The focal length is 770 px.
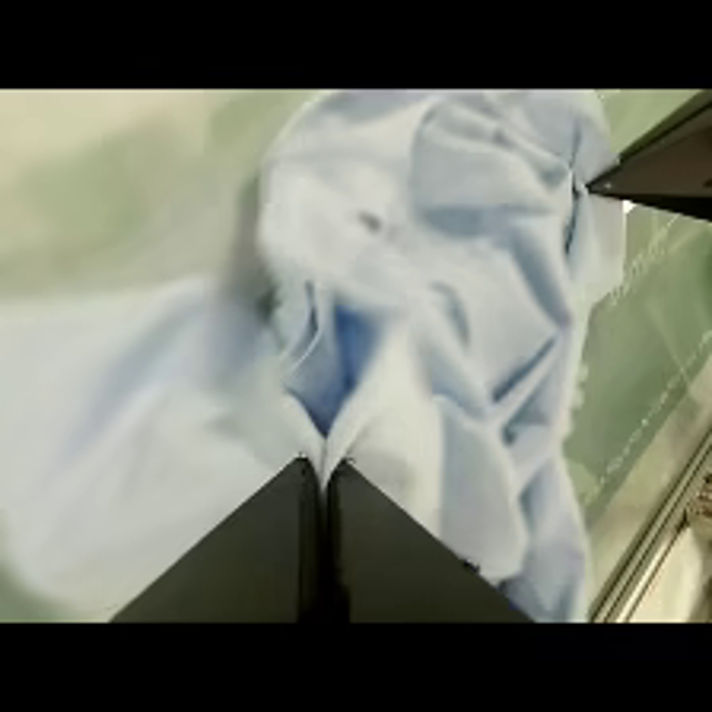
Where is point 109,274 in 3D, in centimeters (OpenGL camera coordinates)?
(-7.7, 3.2, -26.4)

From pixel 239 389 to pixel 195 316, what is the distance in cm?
3.6

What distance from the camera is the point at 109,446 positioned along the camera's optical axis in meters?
0.271

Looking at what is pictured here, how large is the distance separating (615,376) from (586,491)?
8.1 cm

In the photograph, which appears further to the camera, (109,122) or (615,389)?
(615,389)

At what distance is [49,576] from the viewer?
25.9cm

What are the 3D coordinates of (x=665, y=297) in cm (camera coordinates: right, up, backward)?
(24.8, 5.3, -56.7)

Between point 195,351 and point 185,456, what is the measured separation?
0.040 m

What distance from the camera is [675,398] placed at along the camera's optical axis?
589 millimetres

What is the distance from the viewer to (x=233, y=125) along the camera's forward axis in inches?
11.43

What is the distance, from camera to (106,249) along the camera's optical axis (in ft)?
0.858

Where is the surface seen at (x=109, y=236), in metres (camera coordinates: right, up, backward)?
(-0.076, 0.045, -0.262)

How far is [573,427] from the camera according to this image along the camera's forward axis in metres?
0.484

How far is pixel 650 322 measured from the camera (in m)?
0.551

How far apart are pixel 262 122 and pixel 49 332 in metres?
0.117

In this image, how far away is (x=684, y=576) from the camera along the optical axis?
0.609m

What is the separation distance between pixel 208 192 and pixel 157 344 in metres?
0.060

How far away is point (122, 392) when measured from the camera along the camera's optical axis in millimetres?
272

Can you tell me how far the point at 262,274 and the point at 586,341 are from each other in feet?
0.869

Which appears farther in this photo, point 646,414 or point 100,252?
point 646,414

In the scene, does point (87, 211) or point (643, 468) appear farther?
point (643, 468)
